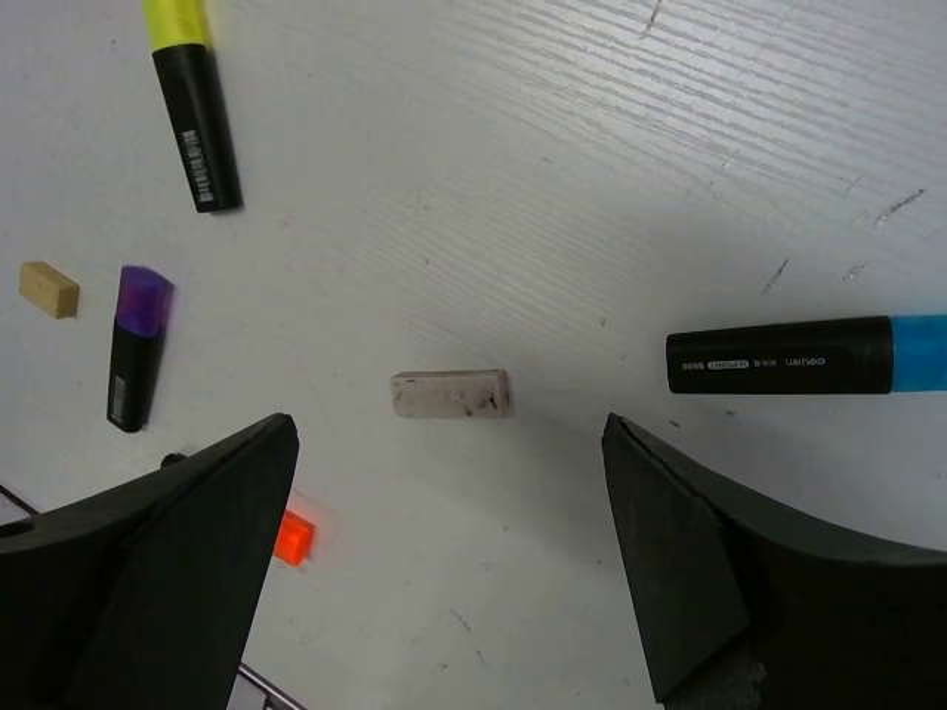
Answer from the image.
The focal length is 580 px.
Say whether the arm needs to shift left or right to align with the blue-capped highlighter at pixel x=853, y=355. Right
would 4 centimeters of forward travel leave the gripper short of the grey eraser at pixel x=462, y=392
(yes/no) Yes
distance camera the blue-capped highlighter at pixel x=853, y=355 Approx. 19.6 centimeters
